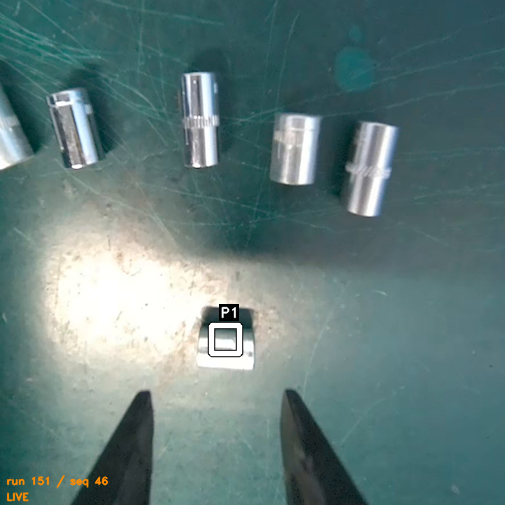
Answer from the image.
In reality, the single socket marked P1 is 1.9 cm wide.
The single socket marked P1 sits 12.8 cm from the camera.
